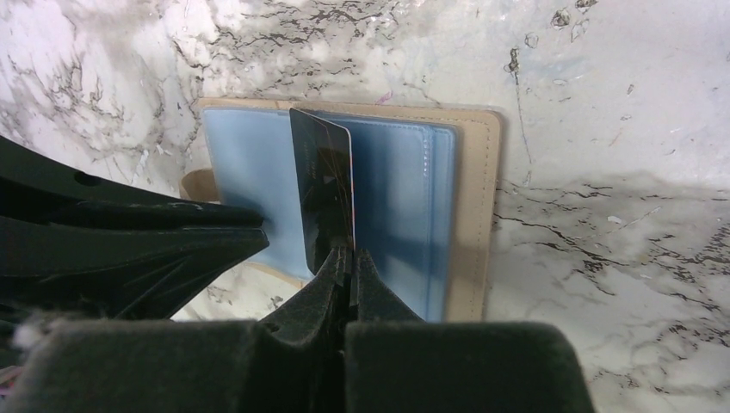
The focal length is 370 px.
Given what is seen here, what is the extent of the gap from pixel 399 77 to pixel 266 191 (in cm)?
9.6

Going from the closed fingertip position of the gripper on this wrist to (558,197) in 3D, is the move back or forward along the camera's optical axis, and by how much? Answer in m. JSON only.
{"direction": "back", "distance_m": 0.026}

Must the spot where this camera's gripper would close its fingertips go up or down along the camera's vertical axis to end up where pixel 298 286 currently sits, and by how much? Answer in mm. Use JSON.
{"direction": "down", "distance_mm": 28}

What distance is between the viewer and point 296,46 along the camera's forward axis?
0.527ft

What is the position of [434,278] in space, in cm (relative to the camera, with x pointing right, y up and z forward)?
(2.8, -2.9, 15.8)

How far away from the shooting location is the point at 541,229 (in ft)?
0.426

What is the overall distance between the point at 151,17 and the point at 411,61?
166mm

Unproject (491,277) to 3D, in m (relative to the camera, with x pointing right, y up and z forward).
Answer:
(0.049, -0.027, 0.148)

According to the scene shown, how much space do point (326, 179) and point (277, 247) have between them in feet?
0.234

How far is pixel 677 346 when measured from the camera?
0.389ft

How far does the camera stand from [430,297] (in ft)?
0.533

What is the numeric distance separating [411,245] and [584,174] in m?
0.070

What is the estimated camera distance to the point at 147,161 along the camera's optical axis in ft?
0.884

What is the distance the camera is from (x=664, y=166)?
104 mm

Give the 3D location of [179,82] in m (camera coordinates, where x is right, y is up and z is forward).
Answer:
(-0.109, 0.073, 0.215)

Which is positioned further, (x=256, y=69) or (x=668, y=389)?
(x=256, y=69)

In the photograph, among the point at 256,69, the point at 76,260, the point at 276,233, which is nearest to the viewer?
the point at 76,260

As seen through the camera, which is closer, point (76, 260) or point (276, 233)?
point (76, 260)

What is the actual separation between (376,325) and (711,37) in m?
0.114

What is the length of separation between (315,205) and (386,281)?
48 mm

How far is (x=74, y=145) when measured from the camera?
33.7cm

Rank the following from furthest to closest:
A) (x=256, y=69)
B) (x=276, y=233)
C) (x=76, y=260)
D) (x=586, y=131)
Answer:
(x=276, y=233) → (x=256, y=69) → (x=76, y=260) → (x=586, y=131)

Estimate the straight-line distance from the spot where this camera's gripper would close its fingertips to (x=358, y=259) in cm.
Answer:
2.3

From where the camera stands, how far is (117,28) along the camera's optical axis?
0.232 metres

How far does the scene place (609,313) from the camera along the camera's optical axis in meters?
0.127

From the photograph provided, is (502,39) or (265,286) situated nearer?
(502,39)

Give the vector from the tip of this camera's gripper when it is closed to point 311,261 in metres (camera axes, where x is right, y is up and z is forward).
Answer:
(-0.023, -0.008, 0.039)
